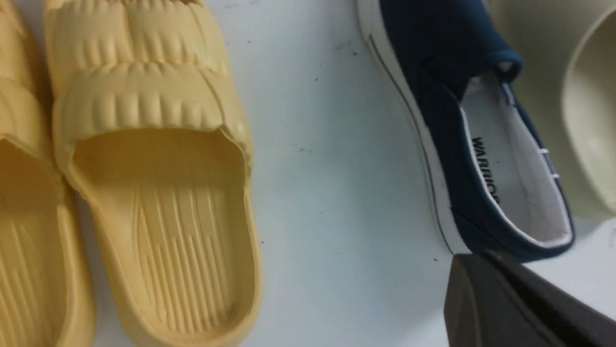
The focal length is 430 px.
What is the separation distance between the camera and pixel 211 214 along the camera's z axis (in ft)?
0.858

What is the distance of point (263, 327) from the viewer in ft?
0.885

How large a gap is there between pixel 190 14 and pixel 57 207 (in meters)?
0.131

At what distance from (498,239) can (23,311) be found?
0.872 feet

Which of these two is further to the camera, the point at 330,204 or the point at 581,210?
the point at 581,210

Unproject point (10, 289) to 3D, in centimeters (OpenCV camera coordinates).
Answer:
(-15.7, 5.8, 22.8)

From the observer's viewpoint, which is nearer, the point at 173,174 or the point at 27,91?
the point at 27,91

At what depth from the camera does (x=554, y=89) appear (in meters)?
0.313

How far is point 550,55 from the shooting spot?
309mm

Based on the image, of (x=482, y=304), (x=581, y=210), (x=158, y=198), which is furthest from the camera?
(x=581, y=210)

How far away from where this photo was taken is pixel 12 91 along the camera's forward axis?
0.215 metres

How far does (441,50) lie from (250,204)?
151 mm

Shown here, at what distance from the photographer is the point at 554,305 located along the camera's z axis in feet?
0.304

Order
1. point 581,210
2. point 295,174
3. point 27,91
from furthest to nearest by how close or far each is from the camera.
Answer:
point 581,210, point 295,174, point 27,91

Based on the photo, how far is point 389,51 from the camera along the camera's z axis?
305mm

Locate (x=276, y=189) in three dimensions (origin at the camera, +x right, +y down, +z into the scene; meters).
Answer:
(-0.022, 0.007, 0.291)

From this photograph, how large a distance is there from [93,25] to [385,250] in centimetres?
22.2

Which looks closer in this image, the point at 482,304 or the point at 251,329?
the point at 482,304

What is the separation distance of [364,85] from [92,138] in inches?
7.31

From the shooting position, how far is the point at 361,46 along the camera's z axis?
0.327m

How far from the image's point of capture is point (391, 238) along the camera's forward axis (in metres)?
0.304

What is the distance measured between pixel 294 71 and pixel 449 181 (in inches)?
5.15

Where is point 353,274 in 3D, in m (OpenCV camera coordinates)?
(0.029, 0.064, 0.292)
